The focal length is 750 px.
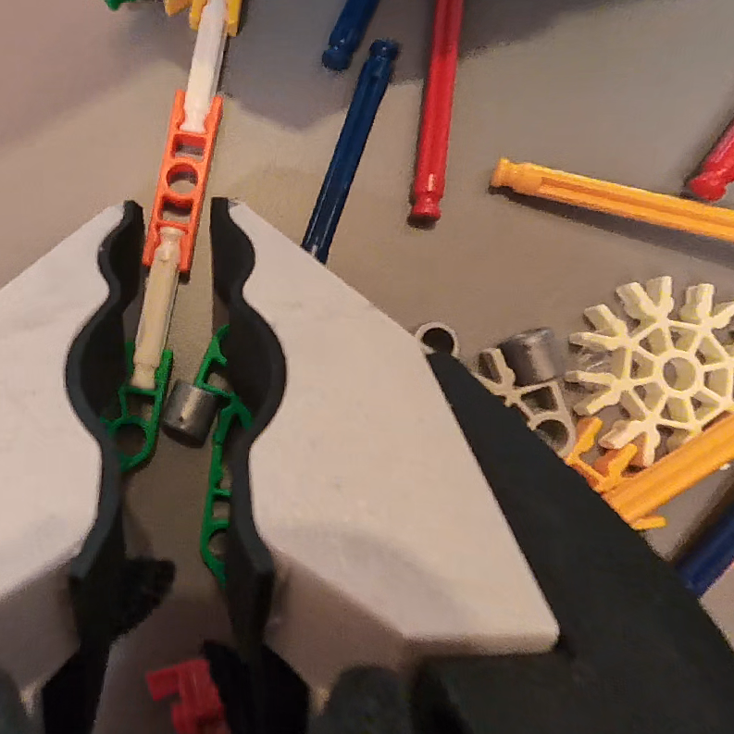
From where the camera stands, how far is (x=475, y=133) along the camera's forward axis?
165mm

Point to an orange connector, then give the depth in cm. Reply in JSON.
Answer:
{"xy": [185, 172], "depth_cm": 14.8}

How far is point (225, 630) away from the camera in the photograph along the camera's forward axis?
15.0 centimetres

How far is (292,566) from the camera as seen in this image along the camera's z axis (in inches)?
2.81

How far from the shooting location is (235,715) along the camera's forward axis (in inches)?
5.83

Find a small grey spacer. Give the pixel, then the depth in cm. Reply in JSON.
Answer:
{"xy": [192, 408], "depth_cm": 14.1}

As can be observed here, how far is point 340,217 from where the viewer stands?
6.21 inches

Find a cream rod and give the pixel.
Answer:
[155,307]

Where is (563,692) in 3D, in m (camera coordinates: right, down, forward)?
(0.014, 0.025, 0.068)

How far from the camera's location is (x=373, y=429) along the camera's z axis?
8.8cm

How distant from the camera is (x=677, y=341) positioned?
16.9 cm

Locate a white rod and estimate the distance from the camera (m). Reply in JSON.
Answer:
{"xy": [208, 53], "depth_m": 0.147}

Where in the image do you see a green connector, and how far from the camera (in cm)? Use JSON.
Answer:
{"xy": [139, 423], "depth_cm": 14.3}

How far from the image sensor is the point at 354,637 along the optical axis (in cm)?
6.9
